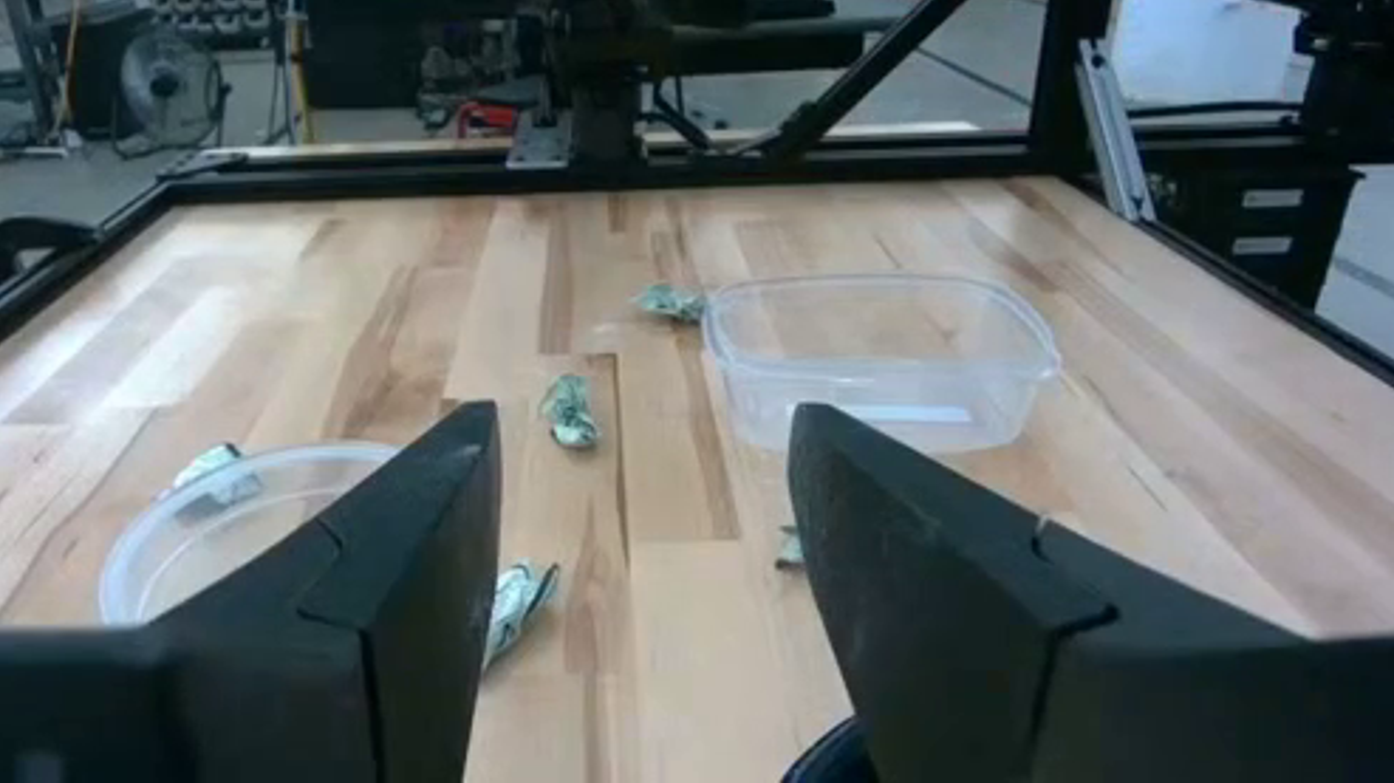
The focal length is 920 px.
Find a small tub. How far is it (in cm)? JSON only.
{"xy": [926, 354], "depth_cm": 46.5}
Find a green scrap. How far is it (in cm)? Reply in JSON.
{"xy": [566, 399], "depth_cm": 42.4}
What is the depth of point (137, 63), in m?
3.262
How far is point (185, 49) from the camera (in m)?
3.309
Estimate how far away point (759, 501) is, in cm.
36.4
